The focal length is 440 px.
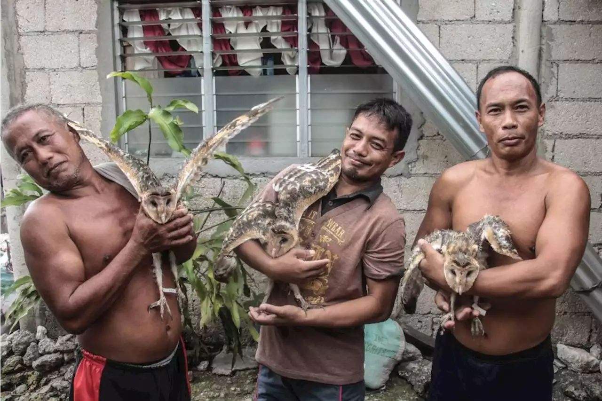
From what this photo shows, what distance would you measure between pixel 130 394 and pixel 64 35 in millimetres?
3607

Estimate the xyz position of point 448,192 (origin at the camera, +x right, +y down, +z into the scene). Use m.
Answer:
(0.70, -0.04, 2.09)

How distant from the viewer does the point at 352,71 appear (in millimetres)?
4195

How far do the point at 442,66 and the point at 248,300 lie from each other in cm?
263

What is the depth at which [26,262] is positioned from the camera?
1.75 m

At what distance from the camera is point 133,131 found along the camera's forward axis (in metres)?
4.44

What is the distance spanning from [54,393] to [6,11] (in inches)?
138

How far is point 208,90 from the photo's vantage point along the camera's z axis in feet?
14.0

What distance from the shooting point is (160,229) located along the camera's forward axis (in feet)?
5.67

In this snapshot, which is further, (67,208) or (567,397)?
(567,397)

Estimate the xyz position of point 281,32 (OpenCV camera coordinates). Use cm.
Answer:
(-18, -155, 409)

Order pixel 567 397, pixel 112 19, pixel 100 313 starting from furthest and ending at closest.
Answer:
pixel 112 19 > pixel 567 397 > pixel 100 313

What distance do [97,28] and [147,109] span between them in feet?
2.76

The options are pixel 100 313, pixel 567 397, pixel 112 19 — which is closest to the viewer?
pixel 100 313

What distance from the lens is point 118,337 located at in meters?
1.86

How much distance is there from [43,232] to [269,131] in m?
2.85

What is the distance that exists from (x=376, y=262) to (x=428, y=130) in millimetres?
2449

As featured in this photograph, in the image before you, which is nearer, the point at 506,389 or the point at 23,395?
the point at 506,389

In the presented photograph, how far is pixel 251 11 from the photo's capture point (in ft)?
13.5

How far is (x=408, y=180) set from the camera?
4.09 metres

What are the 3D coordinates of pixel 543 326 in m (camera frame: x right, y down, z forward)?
(1.06, 0.55, 1.93)

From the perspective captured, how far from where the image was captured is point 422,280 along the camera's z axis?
84.7 inches
